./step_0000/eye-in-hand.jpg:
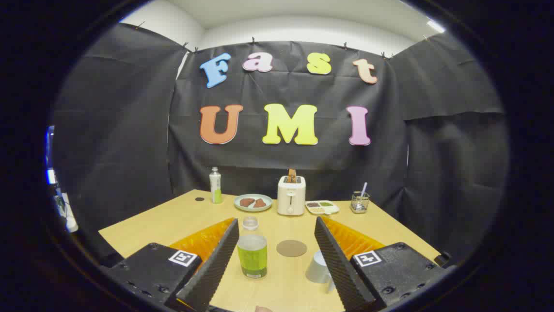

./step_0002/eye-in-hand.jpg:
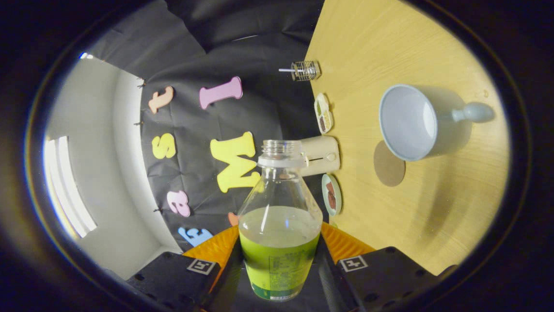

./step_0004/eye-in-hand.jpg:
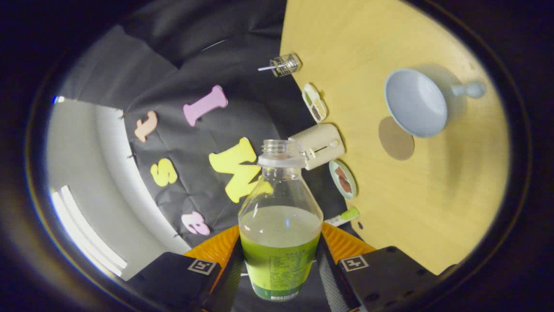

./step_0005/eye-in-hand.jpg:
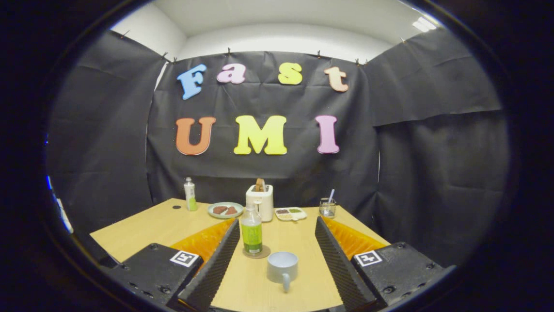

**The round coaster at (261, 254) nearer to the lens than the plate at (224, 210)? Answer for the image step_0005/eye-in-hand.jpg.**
yes

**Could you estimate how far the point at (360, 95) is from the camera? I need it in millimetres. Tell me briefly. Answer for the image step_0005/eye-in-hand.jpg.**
1029 mm or so.

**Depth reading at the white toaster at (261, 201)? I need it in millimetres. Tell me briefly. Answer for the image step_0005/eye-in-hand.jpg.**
Roughly 676 mm.

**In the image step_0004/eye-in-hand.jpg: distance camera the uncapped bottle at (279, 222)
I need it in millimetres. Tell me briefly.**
Approximately 93 mm.

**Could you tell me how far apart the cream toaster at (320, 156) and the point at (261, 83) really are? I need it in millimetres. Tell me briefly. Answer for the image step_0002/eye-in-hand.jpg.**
roughly 540 mm

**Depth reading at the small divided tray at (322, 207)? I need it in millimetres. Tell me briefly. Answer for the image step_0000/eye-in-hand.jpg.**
717 mm.

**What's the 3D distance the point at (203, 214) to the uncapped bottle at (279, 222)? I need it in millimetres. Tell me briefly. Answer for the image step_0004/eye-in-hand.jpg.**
My estimate is 980 mm.

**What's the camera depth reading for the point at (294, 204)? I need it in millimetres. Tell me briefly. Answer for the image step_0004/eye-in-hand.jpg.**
I'd say 99 mm.

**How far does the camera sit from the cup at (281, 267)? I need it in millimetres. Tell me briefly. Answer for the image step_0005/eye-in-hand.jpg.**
Roughly 264 mm from the viewpoint.

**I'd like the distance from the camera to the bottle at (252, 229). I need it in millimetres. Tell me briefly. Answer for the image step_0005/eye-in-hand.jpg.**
The bottle at (252, 229) sits about 400 mm away.

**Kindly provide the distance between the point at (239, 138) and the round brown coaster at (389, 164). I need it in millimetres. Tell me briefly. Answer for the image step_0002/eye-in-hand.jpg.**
Around 710 mm, point to point.

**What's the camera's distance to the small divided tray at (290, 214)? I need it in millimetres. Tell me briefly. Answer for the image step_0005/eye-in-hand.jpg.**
It's roughly 743 mm from the lens.

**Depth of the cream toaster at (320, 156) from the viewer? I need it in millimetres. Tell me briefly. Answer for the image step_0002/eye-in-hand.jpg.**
It's 518 mm away.

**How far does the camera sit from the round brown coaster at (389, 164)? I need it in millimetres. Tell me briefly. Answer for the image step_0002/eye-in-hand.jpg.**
Maybe 284 mm.

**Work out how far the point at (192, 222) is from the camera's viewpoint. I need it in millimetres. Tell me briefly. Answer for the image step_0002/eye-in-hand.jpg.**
Around 949 mm.

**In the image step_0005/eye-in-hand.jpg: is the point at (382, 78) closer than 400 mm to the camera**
no

